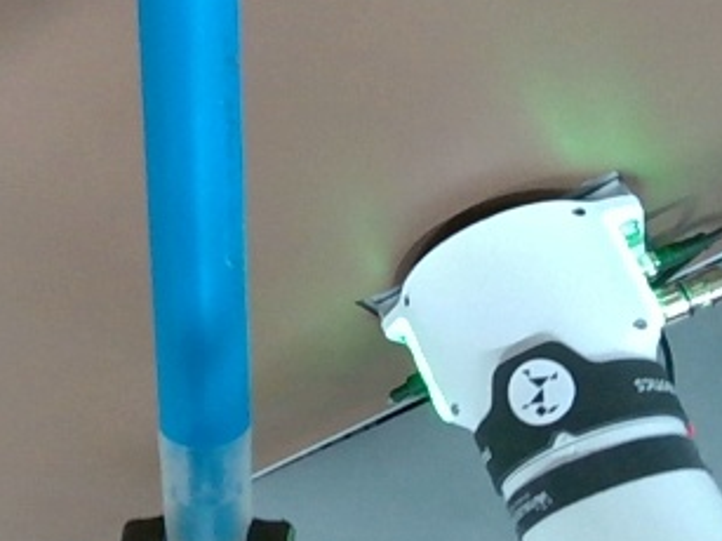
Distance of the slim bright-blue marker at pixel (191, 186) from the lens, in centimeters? approx. 12.8 cm
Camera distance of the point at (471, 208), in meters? approx. 0.563 m
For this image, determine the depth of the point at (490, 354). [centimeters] approx. 55.1 cm
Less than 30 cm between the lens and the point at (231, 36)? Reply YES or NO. YES
